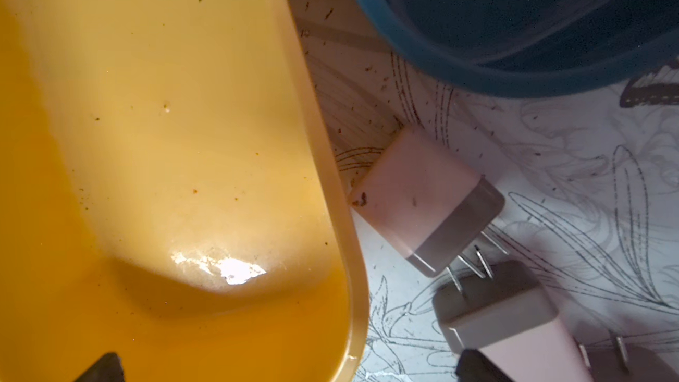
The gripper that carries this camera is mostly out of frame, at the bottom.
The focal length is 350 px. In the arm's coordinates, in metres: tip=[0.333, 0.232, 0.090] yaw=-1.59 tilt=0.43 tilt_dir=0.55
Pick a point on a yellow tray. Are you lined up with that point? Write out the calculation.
Yellow tray: pixel (70, 4)
Going straight down, the gripper lands at: (332, 270)
Error right in the image ≈ -0.141 m
Error up in the image ≈ 0.124 m
Image right, in the arm's axes = (cos(yaw), sin(yaw)) = (cos(-1.59), sin(-1.59)) = (-0.019, -1.000)
Image up, in the arm's axes = (-sin(yaw), cos(yaw)) = (1.000, -0.019)
Move = error right * image right + error up * image up = -0.141 * (-0.019, -1.000) + 0.124 * (1.000, -0.019) = (0.127, 0.139) m
Target = tip + move = (0.333, 0.232) + (0.127, 0.139) = (0.460, 0.371) m
Length of the move = sqrt(0.127^2 + 0.139^2) = 0.188 m
Lined up (within 0.02 m)? 0.188 >= 0.02, so no
